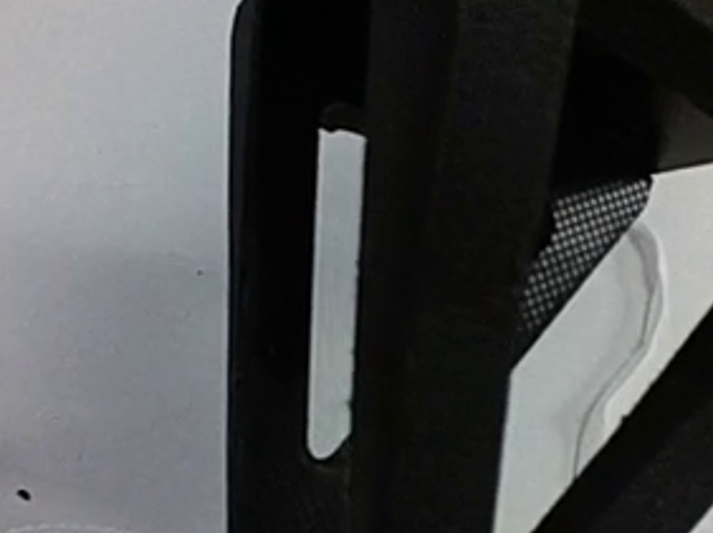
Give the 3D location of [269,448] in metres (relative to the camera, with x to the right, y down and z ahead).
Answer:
(-0.011, 0.023, 0.107)

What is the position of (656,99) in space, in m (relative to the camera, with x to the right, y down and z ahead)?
(0.038, -0.022, 0.105)

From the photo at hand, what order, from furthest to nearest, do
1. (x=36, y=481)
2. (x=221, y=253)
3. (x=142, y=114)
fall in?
(x=142, y=114)
(x=221, y=253)
(x=36, y=481)

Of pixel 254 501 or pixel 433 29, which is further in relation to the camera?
pixel 254 501

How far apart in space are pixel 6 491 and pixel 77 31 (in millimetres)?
258

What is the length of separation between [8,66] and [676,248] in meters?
0.321

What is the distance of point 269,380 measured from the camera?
0.353ft

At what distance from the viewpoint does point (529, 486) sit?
0.249 m

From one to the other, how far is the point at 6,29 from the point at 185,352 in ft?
0.812

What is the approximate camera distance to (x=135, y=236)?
0.320 meters

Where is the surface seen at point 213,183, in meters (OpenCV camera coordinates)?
(-0.057, -0.033, 0.337)

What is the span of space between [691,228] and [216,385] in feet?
0.623

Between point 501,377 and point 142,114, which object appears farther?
point 142,114

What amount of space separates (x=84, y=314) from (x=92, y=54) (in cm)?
16.5

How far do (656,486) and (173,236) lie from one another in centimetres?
27.3

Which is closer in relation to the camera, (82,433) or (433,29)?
(433,29)

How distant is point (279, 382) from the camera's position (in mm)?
108

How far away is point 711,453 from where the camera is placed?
0.065 meters

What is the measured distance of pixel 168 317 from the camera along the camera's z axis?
0.963 feet

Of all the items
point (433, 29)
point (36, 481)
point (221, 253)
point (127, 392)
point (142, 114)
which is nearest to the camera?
point (433, 29)

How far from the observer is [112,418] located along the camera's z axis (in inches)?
10.48

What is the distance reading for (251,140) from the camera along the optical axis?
0.362 feet

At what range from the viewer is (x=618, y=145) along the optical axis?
11.8 cm
